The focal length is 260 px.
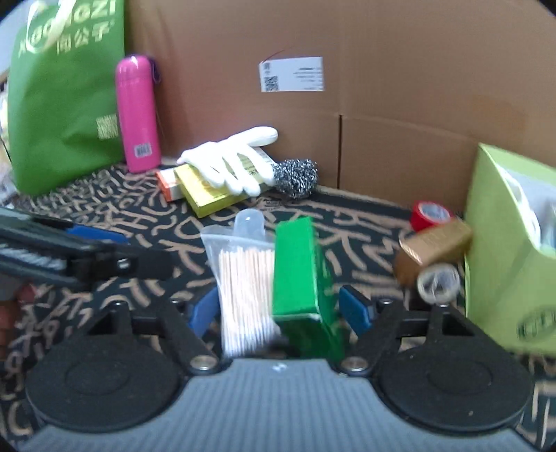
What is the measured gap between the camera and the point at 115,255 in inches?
4.25

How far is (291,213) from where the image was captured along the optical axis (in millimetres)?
261

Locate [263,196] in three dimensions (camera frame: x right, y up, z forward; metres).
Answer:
(-0.017, 0.032, 0.292)

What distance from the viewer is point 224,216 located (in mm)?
262

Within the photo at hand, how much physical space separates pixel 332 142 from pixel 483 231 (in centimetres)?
18.8

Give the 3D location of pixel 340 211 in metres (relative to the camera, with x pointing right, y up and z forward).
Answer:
(0.064, 0.015, 0.263)

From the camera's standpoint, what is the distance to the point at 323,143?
28.6cm

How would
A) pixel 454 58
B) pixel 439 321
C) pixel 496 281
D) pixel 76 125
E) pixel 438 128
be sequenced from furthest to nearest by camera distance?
1. pixel 76 125
2. pixel 438 128
3. pixel 454 58
4. pixel 496 281
5. pixel 439 321

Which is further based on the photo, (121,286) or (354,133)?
(354,133)

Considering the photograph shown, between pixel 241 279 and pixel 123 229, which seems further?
pixel 123 229

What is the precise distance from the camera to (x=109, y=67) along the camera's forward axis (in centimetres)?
31.5

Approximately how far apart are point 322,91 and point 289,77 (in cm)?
4.3

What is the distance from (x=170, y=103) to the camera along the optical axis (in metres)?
0.37

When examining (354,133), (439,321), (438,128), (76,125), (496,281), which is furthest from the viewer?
(76,125)

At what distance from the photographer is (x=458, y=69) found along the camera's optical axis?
16.6 centimetres

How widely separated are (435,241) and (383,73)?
16.8 centimetres

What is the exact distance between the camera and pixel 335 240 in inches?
8.82

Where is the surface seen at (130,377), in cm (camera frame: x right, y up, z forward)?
(-3.5, -3.6, 4.6)

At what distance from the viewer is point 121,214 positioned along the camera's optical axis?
27.6 centimetres

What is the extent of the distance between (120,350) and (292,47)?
11.74 inches

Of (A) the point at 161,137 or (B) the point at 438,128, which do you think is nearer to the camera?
(B) the point at 438,128

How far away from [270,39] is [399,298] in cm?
29.1

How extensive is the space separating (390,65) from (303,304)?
237 mm
